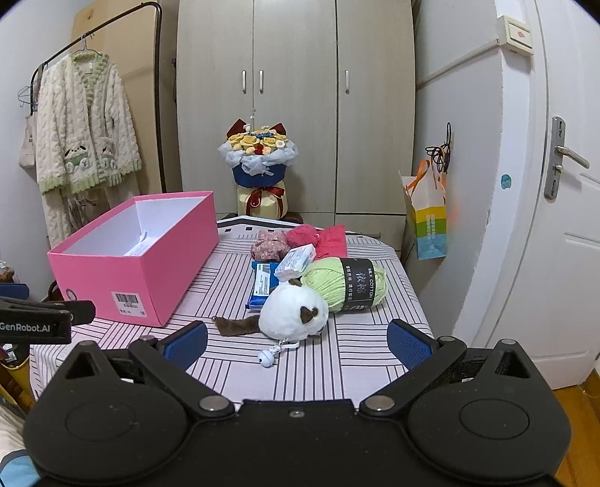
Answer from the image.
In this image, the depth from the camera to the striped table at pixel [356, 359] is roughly 0.31 m.
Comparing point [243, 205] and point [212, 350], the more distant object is point [243, 205].
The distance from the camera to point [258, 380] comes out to 0.28 m.
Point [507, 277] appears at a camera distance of 0.62 m.
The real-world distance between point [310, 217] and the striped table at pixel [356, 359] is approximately 1.02 m.
